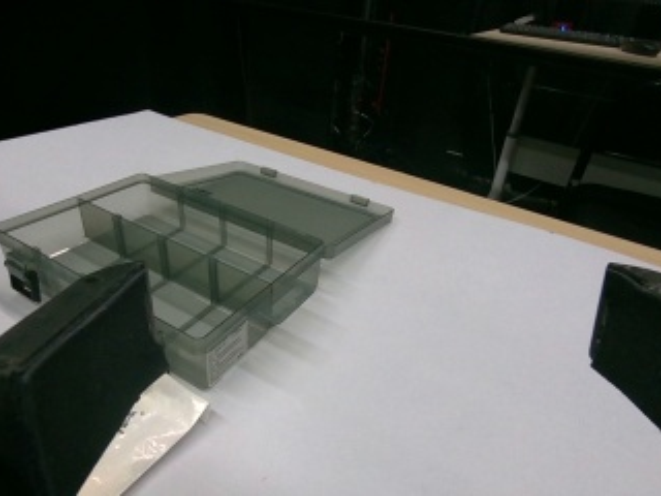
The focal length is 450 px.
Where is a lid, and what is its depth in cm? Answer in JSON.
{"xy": [333, 215], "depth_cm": 44.2}
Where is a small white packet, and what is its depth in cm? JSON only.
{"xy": [166, 412], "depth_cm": 23.4}
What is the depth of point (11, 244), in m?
0.301
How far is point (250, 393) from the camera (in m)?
0.258
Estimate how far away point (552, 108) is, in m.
1.702
